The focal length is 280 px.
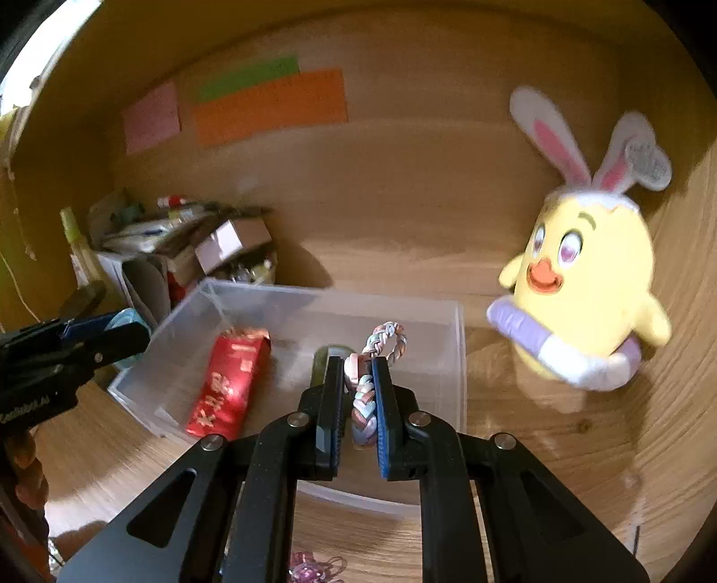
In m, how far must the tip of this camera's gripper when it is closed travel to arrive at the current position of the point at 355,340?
0.135

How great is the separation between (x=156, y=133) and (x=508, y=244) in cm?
51.7

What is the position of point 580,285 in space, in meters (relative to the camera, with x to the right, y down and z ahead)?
(0.168, -0.009, 0.153)

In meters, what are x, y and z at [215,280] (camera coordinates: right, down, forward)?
(-0.147, -0.018, 0.270)

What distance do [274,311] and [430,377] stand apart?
165 millimetres

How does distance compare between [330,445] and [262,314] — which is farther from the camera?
[262,314]

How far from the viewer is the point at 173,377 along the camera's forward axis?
218mm

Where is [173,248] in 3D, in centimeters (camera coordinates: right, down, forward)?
(-21.3, -5.8, 27.3)

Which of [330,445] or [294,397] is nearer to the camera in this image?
[330,445]

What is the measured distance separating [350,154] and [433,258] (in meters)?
0.157

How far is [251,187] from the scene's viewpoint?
0.319m

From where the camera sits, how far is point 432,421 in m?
0.073

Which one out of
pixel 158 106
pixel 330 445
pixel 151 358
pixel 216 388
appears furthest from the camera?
pixel 158 106

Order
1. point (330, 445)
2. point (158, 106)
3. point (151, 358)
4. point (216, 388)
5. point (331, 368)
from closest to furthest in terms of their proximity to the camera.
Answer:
1. point (330, 445)
2. point (331, 368)
3. point (151, 358)
4. point (216, 388)
5. point (158, 106)

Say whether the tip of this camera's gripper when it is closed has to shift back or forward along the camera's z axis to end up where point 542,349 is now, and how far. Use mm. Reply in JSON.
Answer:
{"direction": "forward", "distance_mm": 35}

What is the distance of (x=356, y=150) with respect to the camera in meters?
0.268

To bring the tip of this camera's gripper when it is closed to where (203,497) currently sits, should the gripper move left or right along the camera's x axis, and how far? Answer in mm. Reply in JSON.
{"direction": "left", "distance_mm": 34}

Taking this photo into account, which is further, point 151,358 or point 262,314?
point 262,314

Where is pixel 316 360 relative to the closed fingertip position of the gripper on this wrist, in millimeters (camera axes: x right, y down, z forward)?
(-32, 15, 91)

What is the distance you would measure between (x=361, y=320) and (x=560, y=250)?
18.3cm

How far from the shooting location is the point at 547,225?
0.190 m

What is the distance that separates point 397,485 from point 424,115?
328 mm

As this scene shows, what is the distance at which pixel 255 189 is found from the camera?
1.046ft

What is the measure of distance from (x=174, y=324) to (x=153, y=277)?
3.88 inches

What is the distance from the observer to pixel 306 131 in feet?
0.866

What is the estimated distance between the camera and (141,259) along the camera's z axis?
0.250 meters

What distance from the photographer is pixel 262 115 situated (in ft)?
0.846
